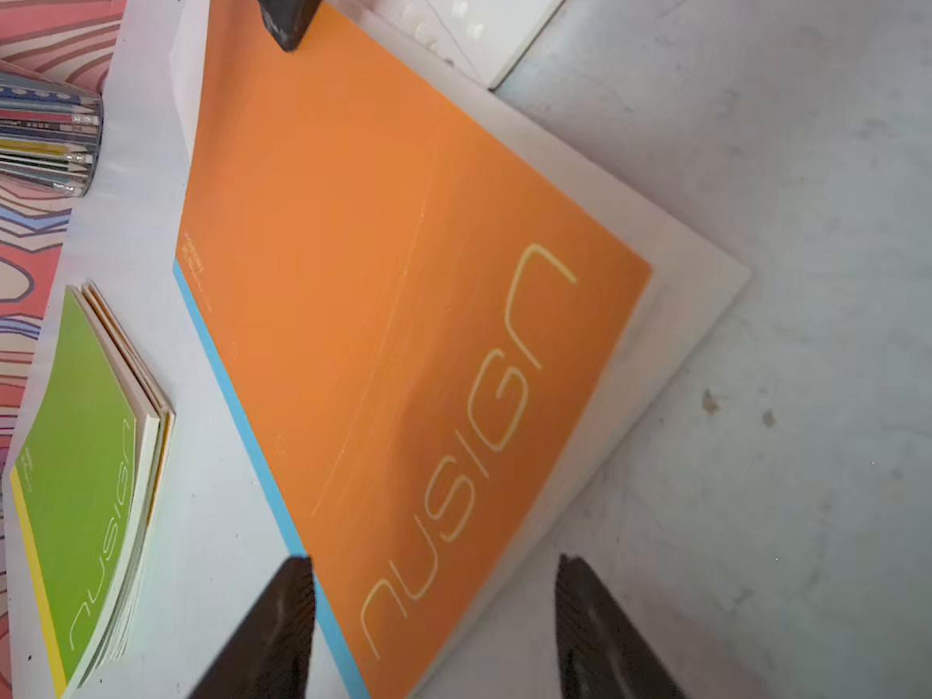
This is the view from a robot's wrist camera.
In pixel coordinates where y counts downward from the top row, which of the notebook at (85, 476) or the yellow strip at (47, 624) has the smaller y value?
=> The notebook.
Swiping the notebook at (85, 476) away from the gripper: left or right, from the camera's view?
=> Left.
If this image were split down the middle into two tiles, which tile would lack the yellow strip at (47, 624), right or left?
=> Right.
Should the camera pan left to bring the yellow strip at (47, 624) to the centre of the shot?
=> Yes.
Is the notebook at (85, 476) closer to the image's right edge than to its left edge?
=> No.
